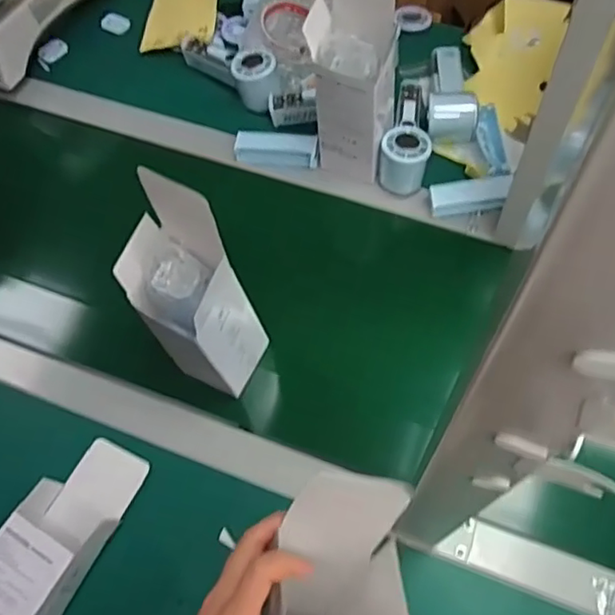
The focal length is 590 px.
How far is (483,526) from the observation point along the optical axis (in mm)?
540

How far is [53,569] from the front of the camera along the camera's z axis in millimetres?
486

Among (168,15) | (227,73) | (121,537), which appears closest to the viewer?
(121,537)

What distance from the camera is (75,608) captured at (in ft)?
1.790

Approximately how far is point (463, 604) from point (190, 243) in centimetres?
39.7

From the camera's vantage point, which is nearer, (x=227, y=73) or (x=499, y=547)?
(x=499, y=547)

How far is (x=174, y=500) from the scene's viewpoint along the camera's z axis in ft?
1.965

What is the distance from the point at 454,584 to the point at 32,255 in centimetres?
88.6

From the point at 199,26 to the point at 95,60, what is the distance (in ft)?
0.529

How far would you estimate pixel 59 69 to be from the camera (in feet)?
2.824

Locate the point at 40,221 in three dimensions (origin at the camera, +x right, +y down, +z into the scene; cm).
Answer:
(-46.6, -15.1, 106.2)

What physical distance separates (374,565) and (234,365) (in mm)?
242

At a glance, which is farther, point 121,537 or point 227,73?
point 227,73

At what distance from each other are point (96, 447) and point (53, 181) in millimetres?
628

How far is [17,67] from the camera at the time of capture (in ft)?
2.640

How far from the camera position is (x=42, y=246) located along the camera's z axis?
1.071m

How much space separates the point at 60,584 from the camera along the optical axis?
495mm

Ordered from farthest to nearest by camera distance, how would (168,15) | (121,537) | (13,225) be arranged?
(13,225) → (168,15) → (121,537)

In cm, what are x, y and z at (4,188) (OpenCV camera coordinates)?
(-50.2, -19.8, 101.2)

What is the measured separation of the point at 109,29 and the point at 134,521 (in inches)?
27.31

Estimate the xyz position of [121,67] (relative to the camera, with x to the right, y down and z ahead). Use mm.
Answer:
(-267, -348, 872)

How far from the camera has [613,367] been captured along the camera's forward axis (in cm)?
12.9

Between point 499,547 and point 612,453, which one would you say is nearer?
point 499,547
